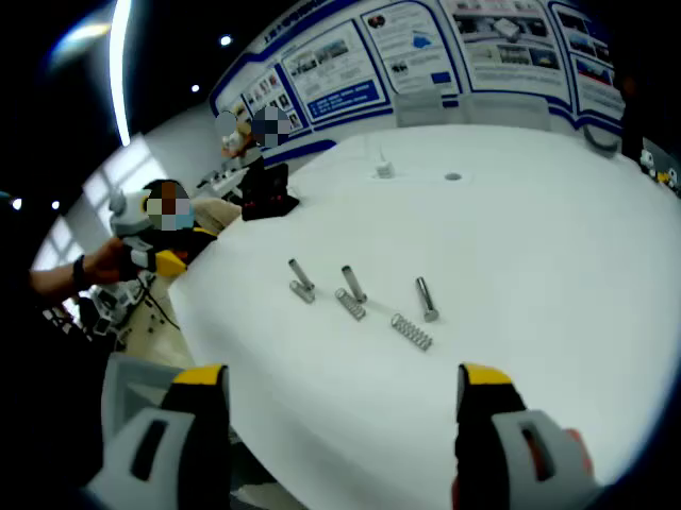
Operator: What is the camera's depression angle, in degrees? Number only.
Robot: 36
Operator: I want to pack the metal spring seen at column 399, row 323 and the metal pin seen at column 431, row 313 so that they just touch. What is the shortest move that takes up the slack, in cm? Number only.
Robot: 1.1
